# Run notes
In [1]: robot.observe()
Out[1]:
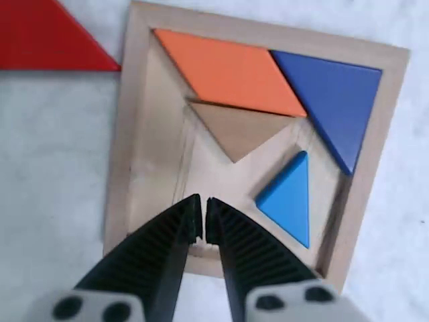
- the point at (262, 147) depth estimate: 15 cm.
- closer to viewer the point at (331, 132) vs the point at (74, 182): The point at (331, 132).
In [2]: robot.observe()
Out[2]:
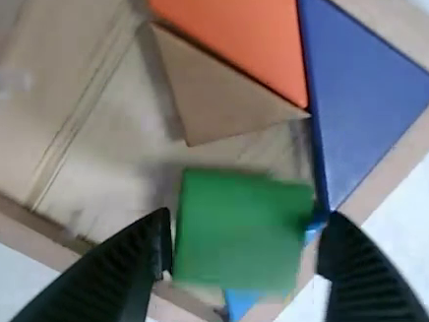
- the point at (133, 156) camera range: 14 cm.
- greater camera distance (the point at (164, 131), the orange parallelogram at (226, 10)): The point at (164, 131).
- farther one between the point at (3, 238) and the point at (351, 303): The point at (3, 238).
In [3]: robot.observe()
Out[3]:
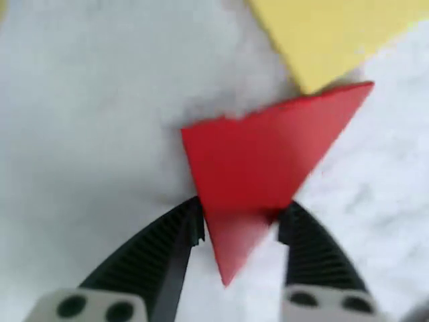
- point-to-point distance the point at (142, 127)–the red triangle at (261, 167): 5 cm.
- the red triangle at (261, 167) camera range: 12 cm.
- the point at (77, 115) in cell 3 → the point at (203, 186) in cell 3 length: 6 cm.
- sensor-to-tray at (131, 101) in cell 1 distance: 15 cm.
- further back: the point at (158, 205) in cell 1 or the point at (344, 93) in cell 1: The point at (158, 205) in cell 1.
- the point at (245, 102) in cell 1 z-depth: 14 cm.
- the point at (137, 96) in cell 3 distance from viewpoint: 12 cm.
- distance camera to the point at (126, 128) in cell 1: 15 cm.
